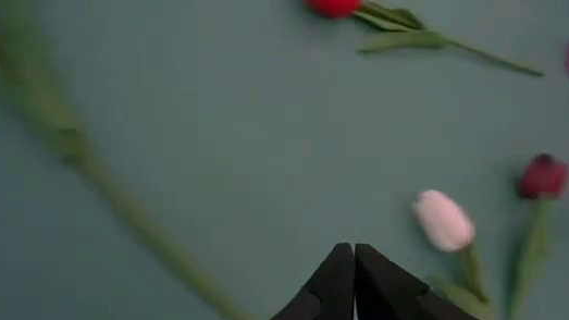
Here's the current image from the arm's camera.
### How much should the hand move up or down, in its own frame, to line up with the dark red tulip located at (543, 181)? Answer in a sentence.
For the arm to point straight at the dark red tulip located at (543, 181), its up/down shift in the end effector's frame is 38 mm down.

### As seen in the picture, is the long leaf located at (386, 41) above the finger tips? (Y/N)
Y.

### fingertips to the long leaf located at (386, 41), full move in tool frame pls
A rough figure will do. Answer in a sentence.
42 mm to the right, 78 mm up and 217 mm forward to get there.

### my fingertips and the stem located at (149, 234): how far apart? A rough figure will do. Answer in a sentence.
Distance is 113 mm.

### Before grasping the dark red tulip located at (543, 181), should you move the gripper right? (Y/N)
Y

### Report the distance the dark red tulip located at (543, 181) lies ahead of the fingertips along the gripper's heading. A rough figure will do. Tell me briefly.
Roughly 209 mm ahead of the tips.

